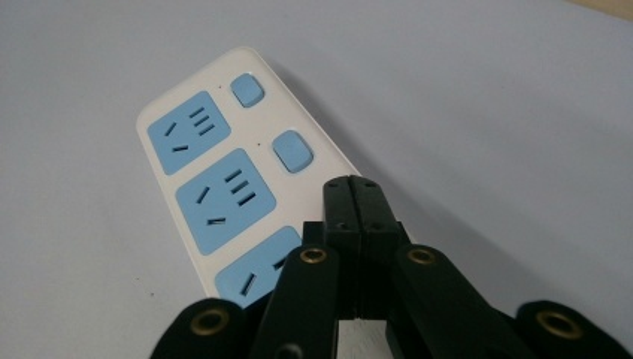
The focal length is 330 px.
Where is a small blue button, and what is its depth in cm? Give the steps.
Location: (291, 148)
Edge pixels: (280, 159), (305, 143)
Size in pixels = sqrt((305 - 280)**2 + (159 - 143)**2) = 30 px
Actual size ~ 1.2 cm
Distance = focal length * actual size / size in pixels = 330 * 1.2 / 30 = 13.2 cm
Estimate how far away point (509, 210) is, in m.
0.128
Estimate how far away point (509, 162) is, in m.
0.136
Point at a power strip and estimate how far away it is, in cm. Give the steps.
Location: (245, 156)
Edge pixels: (176, 225), (309, 113)
Size in pixels = sqrt((309 - 176)**2 + (225 - 113)**2) = 174 px
Actual size ~ 7.0 cm
Distance = focal length * actual size / size in pixels = 330 * 7.0 / 174 = 13.3 cm
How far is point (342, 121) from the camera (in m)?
0.165
